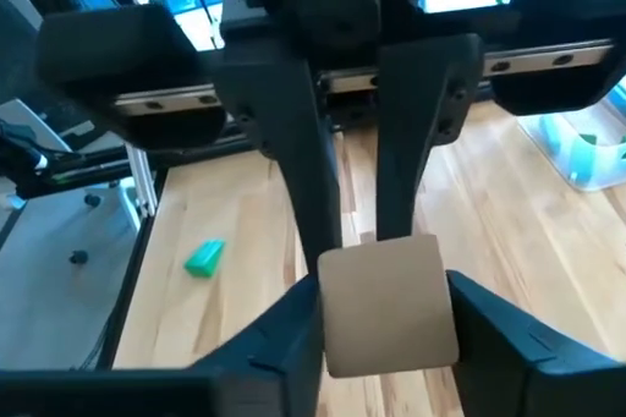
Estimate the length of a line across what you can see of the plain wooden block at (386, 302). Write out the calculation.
Real span ~ 3.0 cm
Endpoints: (379, 242), (394, 371)
Span in the image = sqrt((394 - 379)**2 + (371 - 242)**2) = 130 px
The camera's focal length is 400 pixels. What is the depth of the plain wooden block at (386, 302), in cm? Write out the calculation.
Distance from the camera = focal length * real span / span in the image = 400 * 3.0 / 130 = 9.2 cm
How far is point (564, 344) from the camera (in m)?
0.066
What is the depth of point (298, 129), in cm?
12.6
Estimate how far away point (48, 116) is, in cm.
130.9
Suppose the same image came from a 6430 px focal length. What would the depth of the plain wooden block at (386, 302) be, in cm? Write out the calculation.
Distance from the camera = focal length * real span / span in the image = 6430 * 3.0 / 130 = 148.4 cm
